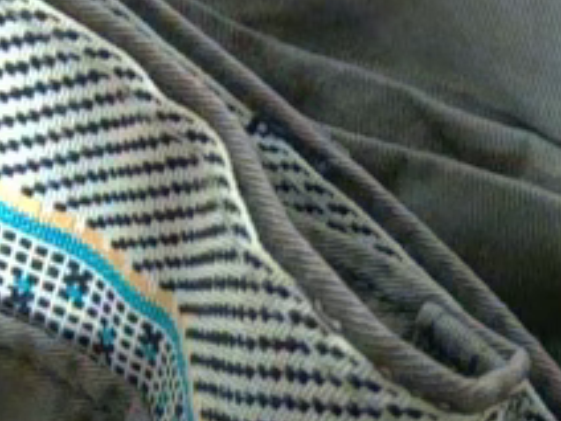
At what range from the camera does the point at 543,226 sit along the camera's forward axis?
9.8cm

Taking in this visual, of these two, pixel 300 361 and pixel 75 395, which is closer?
pixel 300 361

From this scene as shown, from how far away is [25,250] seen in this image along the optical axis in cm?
10.5

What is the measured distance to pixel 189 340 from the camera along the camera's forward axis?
0.290ft

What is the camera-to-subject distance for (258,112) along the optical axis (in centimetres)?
10.2

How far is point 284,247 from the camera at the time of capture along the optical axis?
3.25 inches

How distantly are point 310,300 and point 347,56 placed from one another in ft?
0.143

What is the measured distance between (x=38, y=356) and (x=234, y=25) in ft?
0.157

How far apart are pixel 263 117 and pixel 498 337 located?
38 millimetres

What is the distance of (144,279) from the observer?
9.5cm

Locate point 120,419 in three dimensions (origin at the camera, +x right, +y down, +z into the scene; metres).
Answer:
(-0.019, 0.025, 0.102)

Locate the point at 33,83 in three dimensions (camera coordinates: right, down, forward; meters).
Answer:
(-0.027, -0.014, 0.101)

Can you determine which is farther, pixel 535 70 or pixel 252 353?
pixel 535 70

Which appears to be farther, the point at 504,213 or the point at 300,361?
the point at 504,213

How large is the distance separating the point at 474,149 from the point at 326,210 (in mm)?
24

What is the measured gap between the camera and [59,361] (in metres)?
0.105

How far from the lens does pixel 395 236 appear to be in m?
0.093

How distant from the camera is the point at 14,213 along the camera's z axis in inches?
4.13

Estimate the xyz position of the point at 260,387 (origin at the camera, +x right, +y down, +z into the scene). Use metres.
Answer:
(-0.002, 0.017, 0.081)
